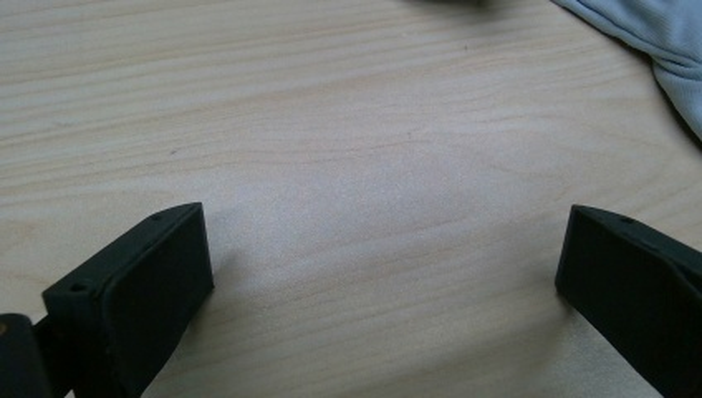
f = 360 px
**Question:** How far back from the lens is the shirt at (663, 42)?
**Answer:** 12.3 centimetres.

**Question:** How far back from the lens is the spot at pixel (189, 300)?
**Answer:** 7.6 centimetres.

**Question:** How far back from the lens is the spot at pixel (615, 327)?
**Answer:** 7.1 centimetres.

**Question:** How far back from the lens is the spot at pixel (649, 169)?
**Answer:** 11.2 centimetres.

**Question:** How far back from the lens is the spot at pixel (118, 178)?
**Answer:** 11.1 centimetres.

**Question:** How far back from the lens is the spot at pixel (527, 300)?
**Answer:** 9.4 centimetres.

